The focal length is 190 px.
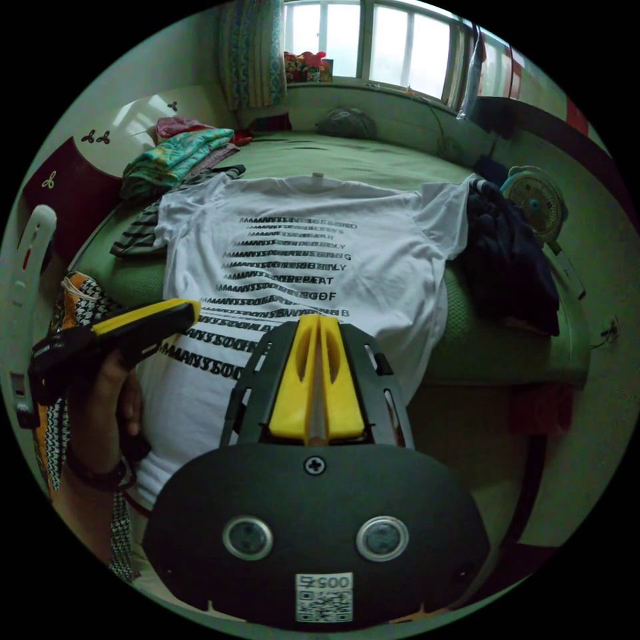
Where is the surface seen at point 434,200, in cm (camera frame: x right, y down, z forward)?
(28.5, -31.7, 36.1)

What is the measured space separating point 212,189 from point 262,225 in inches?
9.59

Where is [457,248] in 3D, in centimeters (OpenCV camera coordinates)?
(26.6, -15.1, 29.2)

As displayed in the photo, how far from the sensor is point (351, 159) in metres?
0.623

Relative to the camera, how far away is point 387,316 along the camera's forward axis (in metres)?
0.276

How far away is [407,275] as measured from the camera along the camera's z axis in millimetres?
307

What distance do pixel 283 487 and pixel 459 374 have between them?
1.343 ft

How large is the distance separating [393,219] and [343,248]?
178 millimetres

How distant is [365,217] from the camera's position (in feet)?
1.297

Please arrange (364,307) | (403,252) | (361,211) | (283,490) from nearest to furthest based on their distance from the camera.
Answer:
(283,490)
(364,307)
(403,252)
(361,211)

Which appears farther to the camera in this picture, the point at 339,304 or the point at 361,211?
the point at 361,211

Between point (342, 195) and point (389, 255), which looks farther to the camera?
point (342, 195)

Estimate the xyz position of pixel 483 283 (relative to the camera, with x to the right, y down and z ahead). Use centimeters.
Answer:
(26.5, -7.0, 23.5)

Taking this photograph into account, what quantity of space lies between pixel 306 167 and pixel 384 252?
0.506 metres

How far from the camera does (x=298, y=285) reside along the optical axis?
12.21 inches

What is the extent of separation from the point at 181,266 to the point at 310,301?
0.301m

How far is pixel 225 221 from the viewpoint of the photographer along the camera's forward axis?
1.264 feet

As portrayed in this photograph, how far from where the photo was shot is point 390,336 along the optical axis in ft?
0.881

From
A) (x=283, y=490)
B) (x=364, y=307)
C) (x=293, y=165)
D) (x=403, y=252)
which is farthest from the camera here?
(x=293, y=165)

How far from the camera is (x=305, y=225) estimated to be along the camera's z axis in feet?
1.239

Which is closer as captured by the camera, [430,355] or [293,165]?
[430,355]

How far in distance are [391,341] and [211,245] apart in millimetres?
417

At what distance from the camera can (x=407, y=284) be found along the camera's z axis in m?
0.298
